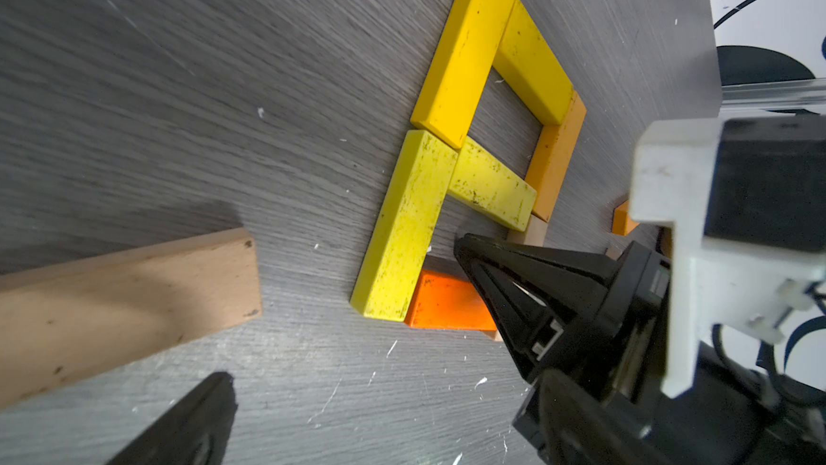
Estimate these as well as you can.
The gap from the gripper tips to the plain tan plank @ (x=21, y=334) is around 3.8 inches.
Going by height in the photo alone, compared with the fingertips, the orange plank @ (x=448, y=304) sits higher.
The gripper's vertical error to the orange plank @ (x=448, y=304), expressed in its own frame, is 1.6 inches down.
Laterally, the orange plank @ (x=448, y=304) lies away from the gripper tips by 1.6 inches to the right.
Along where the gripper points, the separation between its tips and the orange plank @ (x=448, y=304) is 3.2 inches.
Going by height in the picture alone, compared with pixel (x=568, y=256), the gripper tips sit lower.
